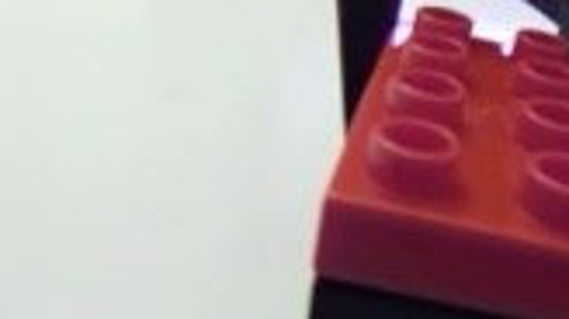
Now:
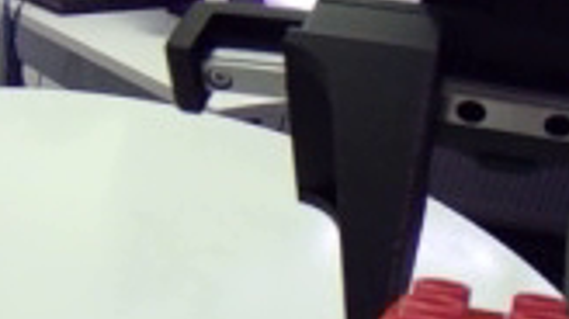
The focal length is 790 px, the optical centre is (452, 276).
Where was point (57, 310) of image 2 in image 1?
[67, 66]
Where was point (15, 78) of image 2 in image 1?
out of view
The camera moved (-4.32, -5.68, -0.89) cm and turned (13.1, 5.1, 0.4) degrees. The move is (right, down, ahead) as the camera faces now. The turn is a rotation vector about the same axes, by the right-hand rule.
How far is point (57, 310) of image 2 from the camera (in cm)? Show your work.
Match in image 1: (67, 66)
Lens distortion: too large to triangulate
Depth by eye ≈ 50.5 cm
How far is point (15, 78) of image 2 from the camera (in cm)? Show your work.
Match in image 1: out of view, so can't triangulate
Depth by eye ≈ 129.6 cm
